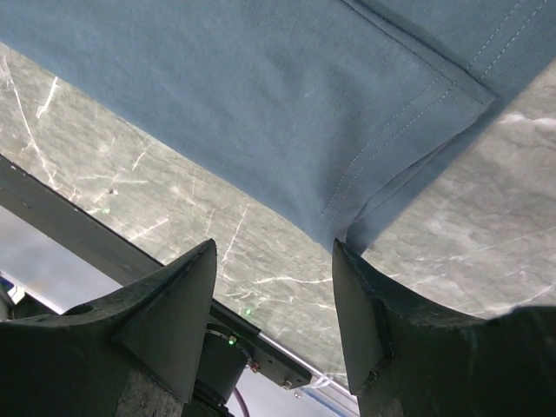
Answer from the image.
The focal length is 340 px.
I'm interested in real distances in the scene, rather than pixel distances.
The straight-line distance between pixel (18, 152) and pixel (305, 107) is 318 millimetres.
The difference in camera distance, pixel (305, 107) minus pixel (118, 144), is -85 millimetres.
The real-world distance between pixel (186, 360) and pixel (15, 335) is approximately 71 millimetres.
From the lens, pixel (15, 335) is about 43 millimetres away.
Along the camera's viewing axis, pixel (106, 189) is 307 millimetres out.
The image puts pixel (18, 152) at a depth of 332 millimetres.
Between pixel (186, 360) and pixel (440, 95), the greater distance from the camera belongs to pixel (440, 95).
